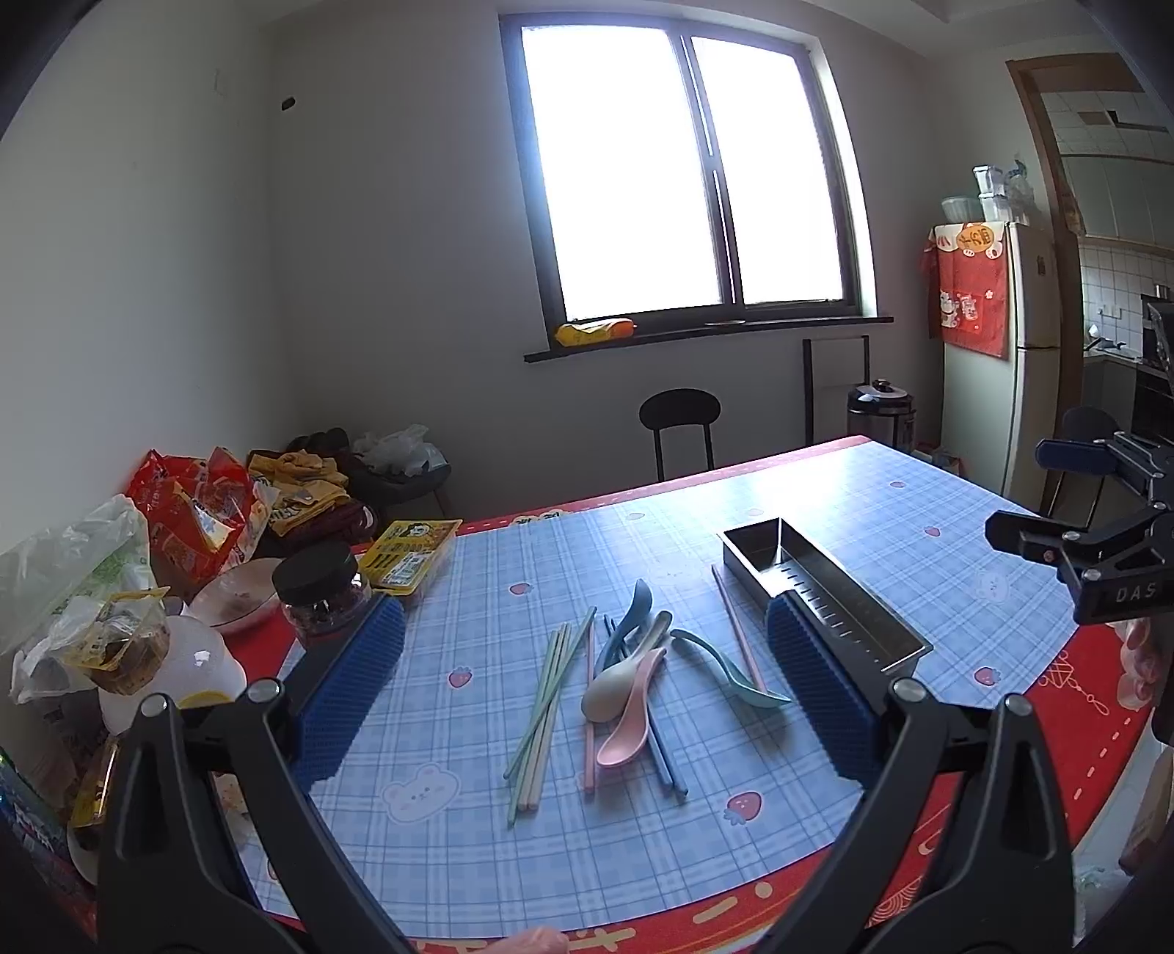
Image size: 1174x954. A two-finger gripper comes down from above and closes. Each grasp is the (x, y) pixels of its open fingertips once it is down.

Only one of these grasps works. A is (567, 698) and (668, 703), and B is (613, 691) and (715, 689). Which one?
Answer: A

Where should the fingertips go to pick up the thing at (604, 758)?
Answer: [[577, 696], [660, 704]]

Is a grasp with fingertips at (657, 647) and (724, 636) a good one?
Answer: No

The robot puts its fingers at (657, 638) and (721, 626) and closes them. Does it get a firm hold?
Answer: No

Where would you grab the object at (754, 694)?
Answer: [[710, 682], [742, 663]]

